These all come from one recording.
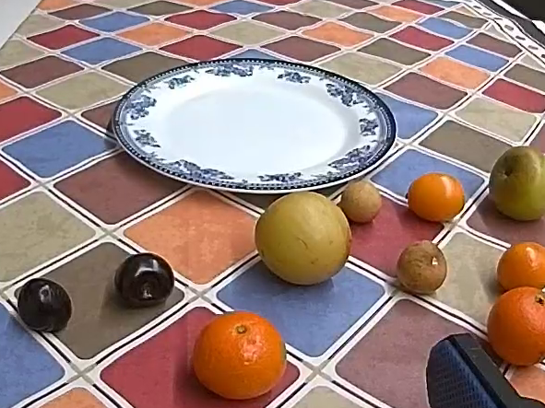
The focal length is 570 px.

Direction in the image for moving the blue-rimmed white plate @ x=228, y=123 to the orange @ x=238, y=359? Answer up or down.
down

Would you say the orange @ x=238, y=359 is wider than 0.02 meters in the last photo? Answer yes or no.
yes

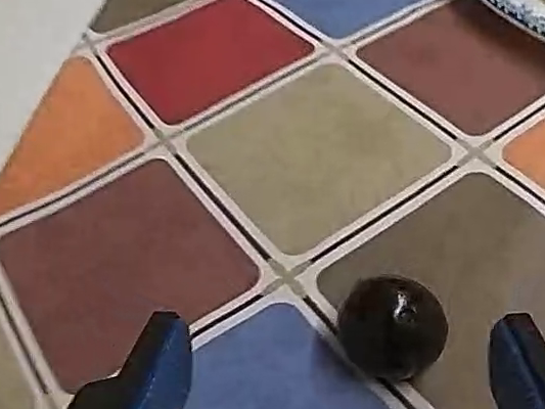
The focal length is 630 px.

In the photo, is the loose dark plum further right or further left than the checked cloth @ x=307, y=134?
right

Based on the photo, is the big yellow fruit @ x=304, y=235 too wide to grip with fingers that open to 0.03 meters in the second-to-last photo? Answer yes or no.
yes

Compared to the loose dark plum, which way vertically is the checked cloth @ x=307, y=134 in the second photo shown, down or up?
up

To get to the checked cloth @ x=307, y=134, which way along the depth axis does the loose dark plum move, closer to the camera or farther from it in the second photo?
farther

